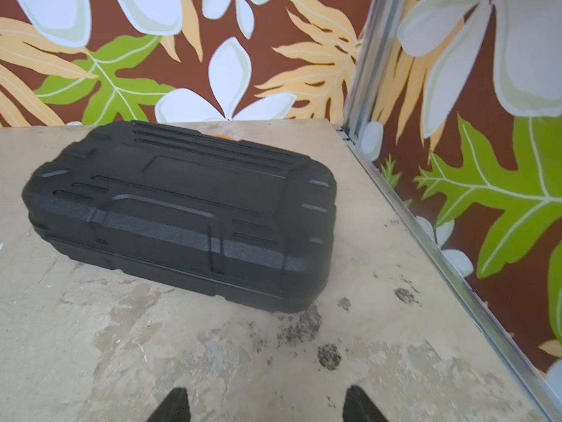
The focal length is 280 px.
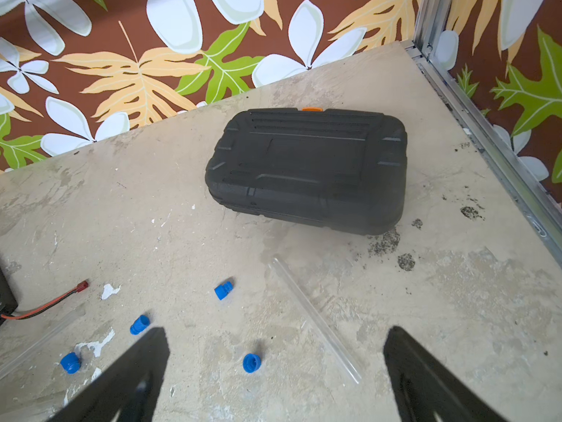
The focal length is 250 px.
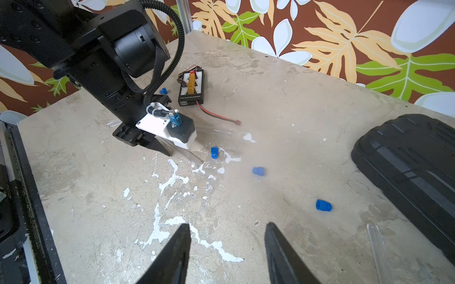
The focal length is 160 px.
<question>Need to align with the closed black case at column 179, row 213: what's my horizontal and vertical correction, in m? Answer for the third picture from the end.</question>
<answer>0.064 m left and 0.017 m up, then it's aligned.</answer>
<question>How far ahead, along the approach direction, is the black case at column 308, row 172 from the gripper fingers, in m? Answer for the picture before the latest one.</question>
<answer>Looks like 0.209 m.</answer>
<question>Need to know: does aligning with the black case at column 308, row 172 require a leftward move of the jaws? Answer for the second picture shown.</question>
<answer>no</answer>
